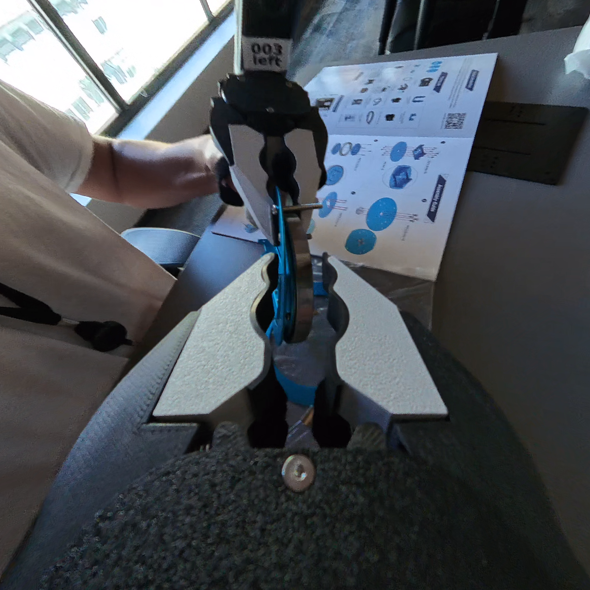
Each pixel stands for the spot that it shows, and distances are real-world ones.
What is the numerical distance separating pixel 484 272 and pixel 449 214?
7.6 cm

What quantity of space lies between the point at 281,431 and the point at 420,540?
20.7 centimetres

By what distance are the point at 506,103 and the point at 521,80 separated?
0.055 meters

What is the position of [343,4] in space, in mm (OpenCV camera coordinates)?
(462, -2763, 2465)

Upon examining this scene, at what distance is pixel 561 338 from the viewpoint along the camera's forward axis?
0.207 metres

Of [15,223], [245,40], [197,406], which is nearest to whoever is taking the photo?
[197,406]

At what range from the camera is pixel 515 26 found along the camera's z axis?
2.265 ft

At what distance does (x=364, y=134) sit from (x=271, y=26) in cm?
22.7

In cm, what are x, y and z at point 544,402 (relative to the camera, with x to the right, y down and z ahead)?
(18.1, 7.7, 19.3)

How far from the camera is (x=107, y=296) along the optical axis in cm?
30.9

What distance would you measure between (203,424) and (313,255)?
10.24 inches

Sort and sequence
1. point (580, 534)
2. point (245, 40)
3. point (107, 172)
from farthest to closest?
1. point (107, 172)
2. point (245, 40)
3. point (580, 534)

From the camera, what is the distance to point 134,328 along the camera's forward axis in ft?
1.075

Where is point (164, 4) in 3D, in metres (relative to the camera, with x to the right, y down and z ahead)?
(-0.877, -1.968, 1.797)

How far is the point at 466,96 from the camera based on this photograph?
33.2 cm

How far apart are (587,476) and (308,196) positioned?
0.843ft

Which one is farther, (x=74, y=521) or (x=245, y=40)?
(x=245, y=40)

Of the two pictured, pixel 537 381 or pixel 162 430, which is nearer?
pixel 162 430

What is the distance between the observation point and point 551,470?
6.97 inches

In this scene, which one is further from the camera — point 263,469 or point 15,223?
point 15,223

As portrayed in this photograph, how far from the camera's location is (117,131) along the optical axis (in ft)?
5.539

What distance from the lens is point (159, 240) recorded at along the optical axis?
22.72 inches

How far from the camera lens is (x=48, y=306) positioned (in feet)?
0.846
